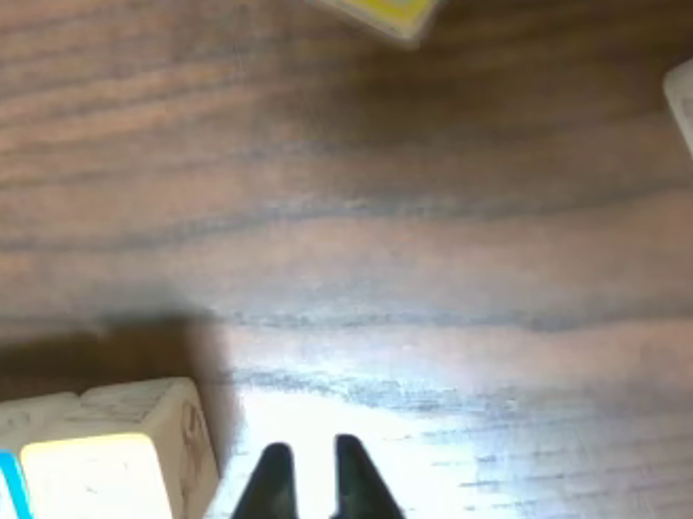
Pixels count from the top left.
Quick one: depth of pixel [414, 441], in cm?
about 16 centimetres

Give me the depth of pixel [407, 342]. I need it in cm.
about 16 centimetres

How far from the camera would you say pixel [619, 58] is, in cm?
about 14 centimetres

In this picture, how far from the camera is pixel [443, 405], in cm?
about 16 centimetres

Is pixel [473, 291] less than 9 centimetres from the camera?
no

